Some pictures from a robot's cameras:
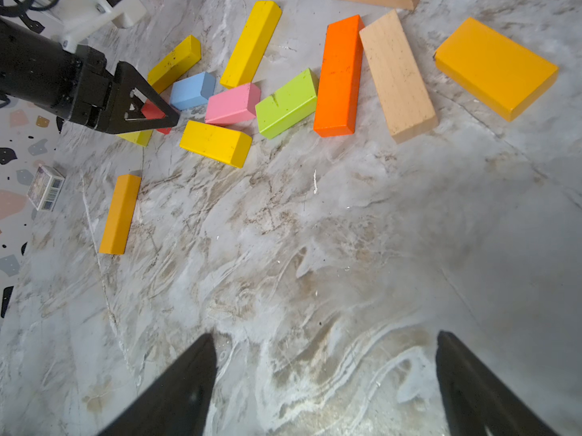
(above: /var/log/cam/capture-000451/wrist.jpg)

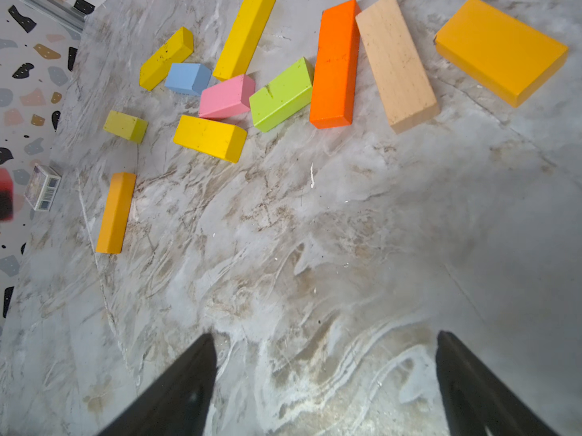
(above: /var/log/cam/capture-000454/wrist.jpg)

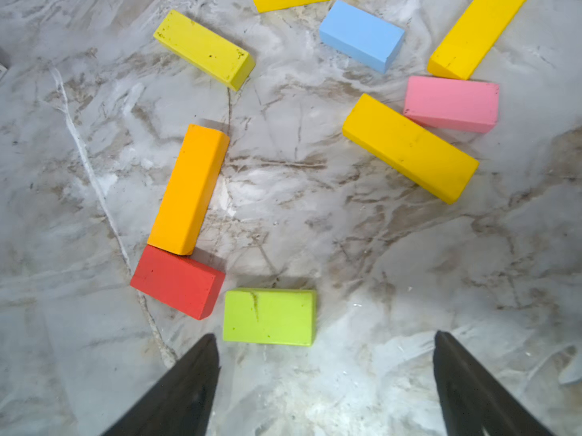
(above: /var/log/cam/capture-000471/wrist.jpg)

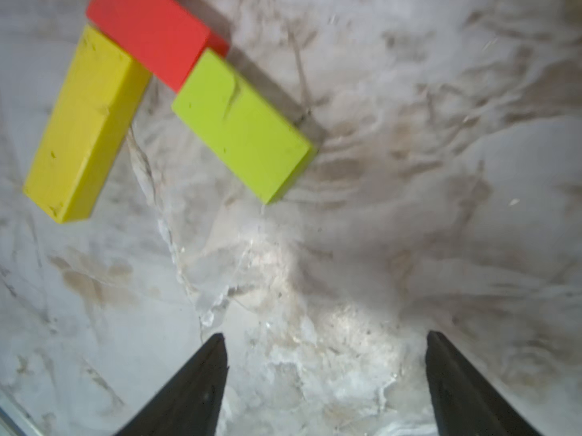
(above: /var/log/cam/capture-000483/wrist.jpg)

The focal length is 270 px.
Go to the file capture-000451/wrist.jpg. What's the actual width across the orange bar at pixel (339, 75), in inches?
1.2

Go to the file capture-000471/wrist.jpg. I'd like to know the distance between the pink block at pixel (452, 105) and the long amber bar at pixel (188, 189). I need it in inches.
7.7

